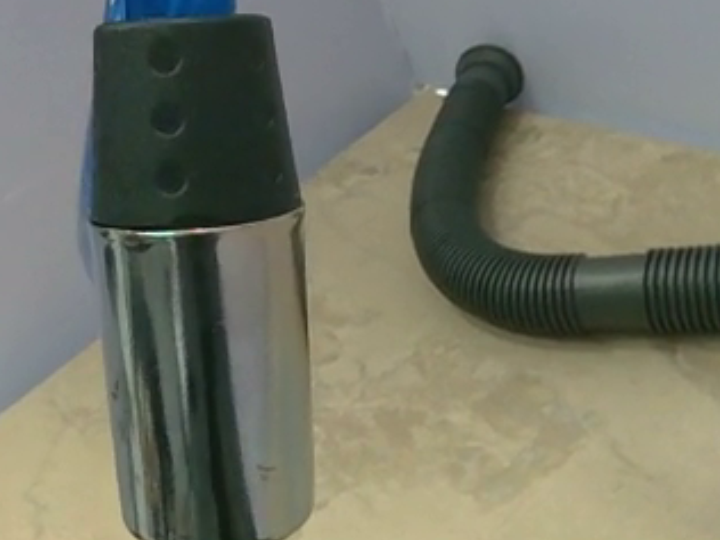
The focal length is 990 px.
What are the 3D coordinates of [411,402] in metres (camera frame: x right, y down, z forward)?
(0.029, 0.079, 0.586)

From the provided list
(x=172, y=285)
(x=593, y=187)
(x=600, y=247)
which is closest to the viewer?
(x=172, y=285)

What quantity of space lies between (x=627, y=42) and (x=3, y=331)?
50.3 centimetres

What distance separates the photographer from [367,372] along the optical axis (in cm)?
62.1

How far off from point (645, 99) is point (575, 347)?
0.222 meters

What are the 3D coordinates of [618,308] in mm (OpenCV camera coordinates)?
(138, 22, 543)

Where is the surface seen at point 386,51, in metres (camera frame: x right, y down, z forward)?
(0.021, -0.192, 0.905)

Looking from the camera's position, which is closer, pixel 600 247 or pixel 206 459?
pixel 206 459

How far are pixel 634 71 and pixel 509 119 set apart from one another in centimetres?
12.4

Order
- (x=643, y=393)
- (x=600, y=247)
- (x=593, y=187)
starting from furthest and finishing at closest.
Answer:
(x=593, y=187) > (x=600, y=247) > (x=643, y=393)

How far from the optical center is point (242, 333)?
0.107m

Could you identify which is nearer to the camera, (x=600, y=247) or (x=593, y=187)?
(x=600, y=247)

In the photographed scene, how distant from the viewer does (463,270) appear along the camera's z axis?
0.610 metres

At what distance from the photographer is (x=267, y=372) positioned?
0.110 meters

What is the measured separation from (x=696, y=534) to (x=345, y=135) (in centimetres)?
53.5

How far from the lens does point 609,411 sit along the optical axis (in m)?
0.526

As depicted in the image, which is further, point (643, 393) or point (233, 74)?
point (643, 393)

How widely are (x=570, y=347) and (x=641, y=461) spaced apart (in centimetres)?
9.8

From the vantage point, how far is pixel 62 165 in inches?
29.56

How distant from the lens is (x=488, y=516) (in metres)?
0.499

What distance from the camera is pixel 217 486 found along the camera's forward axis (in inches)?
4.33

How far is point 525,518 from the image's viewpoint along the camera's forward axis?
489 millimetres

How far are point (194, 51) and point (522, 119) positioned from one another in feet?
2.336
